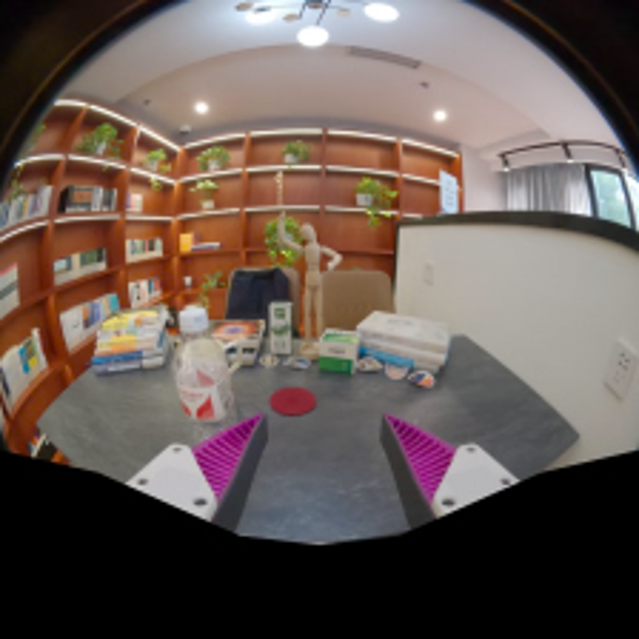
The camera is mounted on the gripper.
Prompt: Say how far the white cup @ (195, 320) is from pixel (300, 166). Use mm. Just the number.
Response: 2449

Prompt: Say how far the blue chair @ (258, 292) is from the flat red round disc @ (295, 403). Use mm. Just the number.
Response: 840

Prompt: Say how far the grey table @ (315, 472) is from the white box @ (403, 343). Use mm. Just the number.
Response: 375

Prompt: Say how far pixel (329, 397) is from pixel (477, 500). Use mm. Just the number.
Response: 425

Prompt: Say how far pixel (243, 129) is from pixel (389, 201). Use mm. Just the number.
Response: 1728

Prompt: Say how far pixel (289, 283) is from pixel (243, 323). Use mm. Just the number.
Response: 499

